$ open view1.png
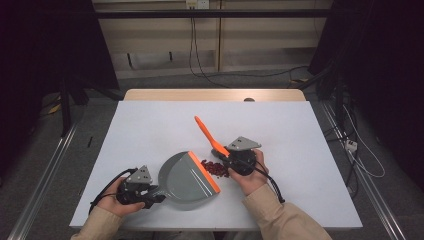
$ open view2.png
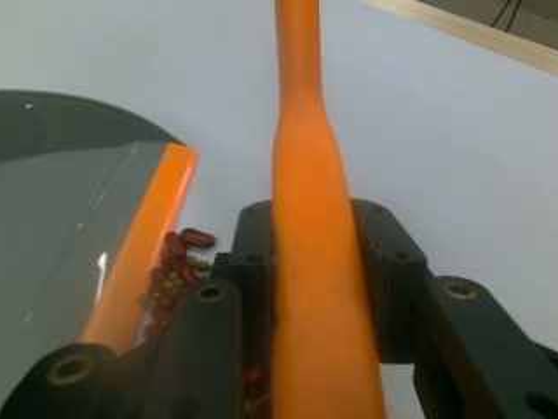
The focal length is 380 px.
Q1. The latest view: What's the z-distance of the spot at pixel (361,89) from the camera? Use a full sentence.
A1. The depth of the spot at pixel (361,89) is 259 millimeters.

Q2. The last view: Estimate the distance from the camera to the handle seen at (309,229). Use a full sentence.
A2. The handle seen at (309,229) sits 96 millimeters from the camera.

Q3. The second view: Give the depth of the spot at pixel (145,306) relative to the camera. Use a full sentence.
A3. From where the picture was taken, the spot at pixel (145,306) is about 146 millimeters away.

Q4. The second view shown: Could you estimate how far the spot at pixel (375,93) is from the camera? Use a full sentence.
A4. The spot at pixel (375,93) has a depth from the camera of 257 millimeters.

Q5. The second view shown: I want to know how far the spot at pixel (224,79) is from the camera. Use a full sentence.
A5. From the lens, the spot at pixel (224,79) is about 257 millimeters away.

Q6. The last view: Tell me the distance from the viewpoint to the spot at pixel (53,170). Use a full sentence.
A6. From the lens, the spot at pixel (53,170) is about 194 millimeters away.

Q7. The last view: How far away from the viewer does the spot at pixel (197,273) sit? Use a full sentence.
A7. In camera coordinates, the spot at pixel (197,273) has a depth of 161 millimeters.

